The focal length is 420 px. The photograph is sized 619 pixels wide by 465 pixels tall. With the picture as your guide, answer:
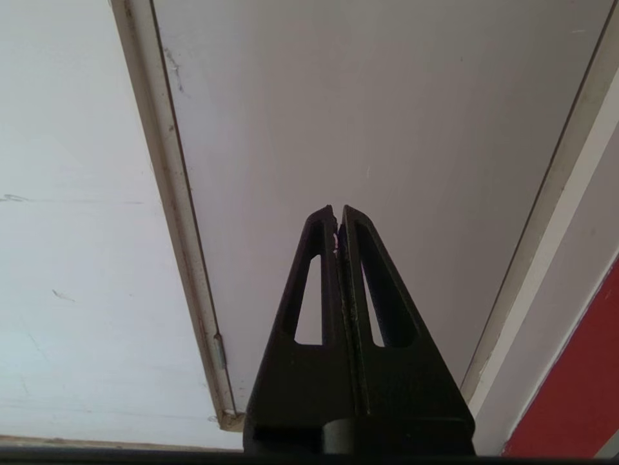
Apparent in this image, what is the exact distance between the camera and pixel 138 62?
501 millimetres

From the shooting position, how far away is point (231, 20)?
47.9 centimetres

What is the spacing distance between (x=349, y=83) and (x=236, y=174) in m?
0.202

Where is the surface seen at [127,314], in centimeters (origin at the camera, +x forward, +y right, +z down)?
(75.8, -33.7, 15.0)

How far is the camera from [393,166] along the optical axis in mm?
585

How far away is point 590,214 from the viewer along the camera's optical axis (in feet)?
1.881

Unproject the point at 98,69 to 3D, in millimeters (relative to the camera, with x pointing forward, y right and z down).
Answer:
(487, -249, -192)

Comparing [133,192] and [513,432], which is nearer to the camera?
[133,192]

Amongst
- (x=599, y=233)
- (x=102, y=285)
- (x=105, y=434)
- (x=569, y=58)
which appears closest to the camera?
(x=569, y=58)

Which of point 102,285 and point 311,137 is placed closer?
point 311,137

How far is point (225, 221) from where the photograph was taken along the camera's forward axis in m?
0.656

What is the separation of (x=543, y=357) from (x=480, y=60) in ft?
1.806

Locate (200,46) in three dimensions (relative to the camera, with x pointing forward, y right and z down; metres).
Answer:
(0.496, -0.131, -0.222)

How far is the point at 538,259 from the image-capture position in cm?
65.6

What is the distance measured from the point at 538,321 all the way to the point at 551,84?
1.296ft

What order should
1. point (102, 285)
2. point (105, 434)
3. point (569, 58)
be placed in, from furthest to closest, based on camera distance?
point (105, 434) → point (102, 285) → point (569, 58)

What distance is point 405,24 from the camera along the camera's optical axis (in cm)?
47.6

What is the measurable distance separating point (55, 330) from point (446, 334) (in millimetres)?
758

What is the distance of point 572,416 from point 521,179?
0.422m

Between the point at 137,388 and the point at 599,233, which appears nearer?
the point at 599,233

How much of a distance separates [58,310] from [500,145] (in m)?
0.794

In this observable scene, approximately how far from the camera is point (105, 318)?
0.769 meters

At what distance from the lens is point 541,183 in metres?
0.592
